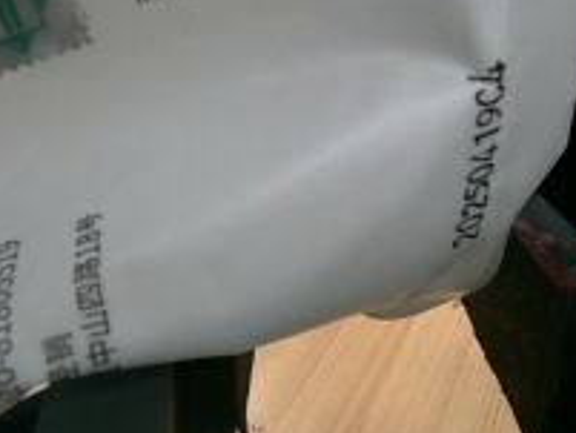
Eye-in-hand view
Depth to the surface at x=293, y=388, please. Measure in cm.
24.4 cm
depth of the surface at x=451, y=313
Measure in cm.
28.6 cm
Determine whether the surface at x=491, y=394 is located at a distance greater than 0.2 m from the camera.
yes
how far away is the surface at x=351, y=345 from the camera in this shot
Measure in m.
0.266 m
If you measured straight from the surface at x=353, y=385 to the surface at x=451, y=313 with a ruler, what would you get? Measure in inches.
2.6 in
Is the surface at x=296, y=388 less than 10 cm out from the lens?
no
